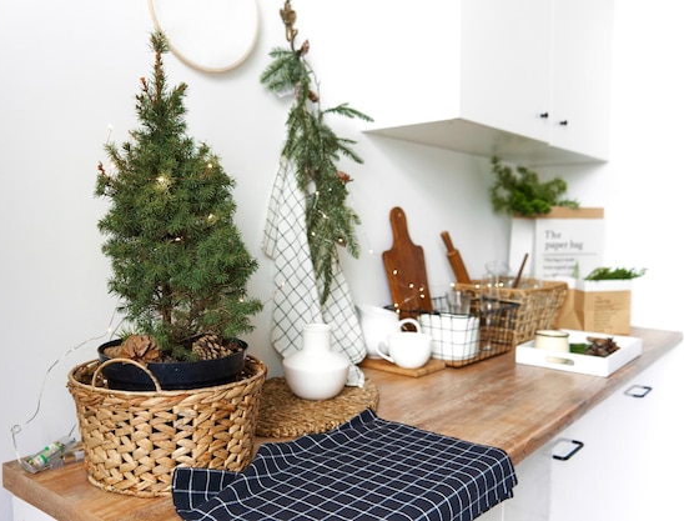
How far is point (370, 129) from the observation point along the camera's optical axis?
148cm

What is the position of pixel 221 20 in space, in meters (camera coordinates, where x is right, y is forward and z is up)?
(-0.25, 1.13, 0.49)

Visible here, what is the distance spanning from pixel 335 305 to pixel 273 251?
0.69 feet

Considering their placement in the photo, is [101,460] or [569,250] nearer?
[101,460]

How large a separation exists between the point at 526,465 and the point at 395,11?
111cm

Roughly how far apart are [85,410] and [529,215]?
169 cm

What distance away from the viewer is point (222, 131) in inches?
45.5

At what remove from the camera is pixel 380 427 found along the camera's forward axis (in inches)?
38.5

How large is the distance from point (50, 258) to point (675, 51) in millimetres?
2085

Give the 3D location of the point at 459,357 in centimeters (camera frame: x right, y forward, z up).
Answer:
(29, 143, -25)

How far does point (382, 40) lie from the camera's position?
1456 mm

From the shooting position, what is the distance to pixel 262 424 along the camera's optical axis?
968 mm

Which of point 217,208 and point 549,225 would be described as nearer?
point 217,208

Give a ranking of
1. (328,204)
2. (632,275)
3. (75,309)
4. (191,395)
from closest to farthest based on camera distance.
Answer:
(191,395) < (75,309) < (328,204) < (632,275)

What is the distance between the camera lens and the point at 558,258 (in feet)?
6.72

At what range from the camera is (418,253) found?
1.67m

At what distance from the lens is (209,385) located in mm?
743

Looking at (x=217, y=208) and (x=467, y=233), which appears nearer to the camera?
(x=217, y=208)

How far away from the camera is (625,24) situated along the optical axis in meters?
2.09

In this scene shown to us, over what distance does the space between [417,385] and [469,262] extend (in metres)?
0.83

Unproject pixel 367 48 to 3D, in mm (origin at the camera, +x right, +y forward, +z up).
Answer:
(53, 1463, 552)

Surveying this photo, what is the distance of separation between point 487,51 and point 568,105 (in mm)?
562

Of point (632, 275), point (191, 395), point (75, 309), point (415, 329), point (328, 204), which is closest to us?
point (191, 395)
